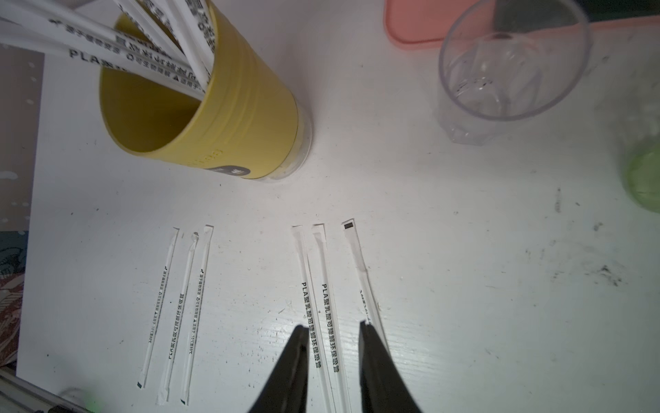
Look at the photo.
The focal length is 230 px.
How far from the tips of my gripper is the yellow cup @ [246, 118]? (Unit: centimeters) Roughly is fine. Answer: 15
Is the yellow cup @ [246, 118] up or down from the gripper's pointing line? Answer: up
